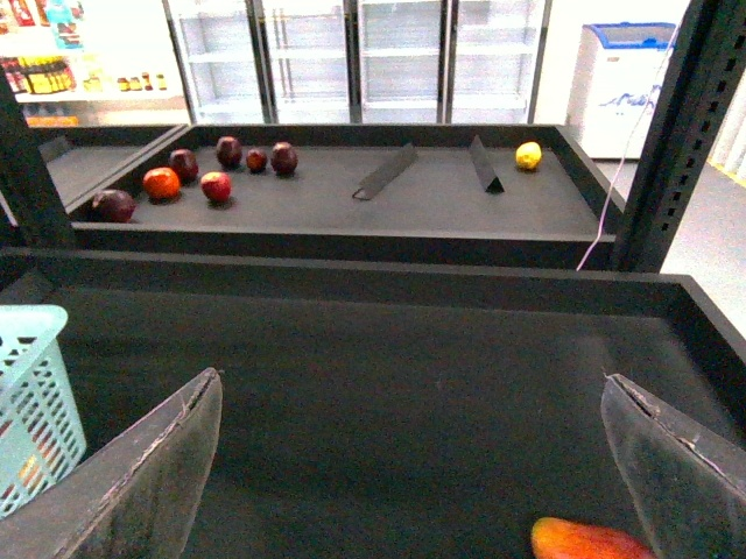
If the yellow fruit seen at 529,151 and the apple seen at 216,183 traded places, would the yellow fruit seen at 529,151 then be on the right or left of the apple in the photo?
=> left
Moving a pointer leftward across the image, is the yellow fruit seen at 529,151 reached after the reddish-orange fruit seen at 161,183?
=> no
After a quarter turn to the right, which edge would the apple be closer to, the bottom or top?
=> top
